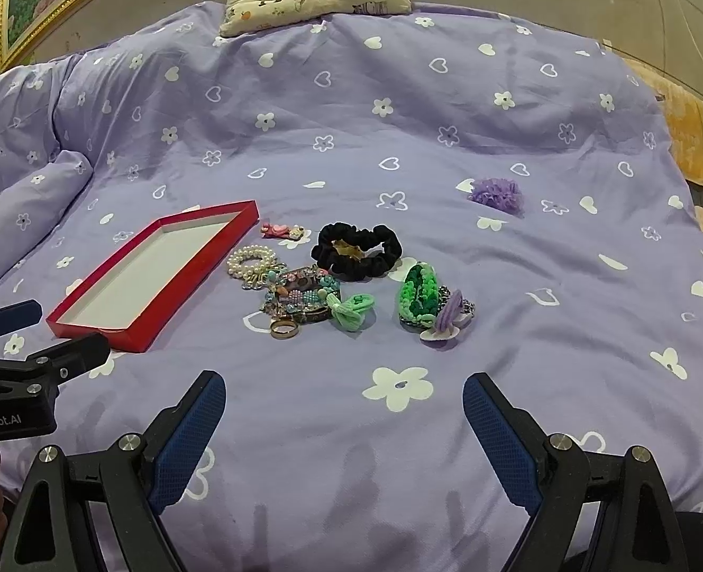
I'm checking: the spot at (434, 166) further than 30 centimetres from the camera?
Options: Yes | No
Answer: Yes
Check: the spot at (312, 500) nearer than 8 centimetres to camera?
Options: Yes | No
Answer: No
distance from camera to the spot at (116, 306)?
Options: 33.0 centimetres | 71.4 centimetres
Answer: 33.0 centimetres
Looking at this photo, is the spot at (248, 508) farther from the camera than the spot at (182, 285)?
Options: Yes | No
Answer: No
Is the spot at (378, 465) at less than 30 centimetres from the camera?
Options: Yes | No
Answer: Yes
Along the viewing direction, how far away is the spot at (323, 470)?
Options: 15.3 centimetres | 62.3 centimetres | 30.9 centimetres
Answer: 15.3 centimetres
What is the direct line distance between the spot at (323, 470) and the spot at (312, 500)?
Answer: 1.8 centimetres
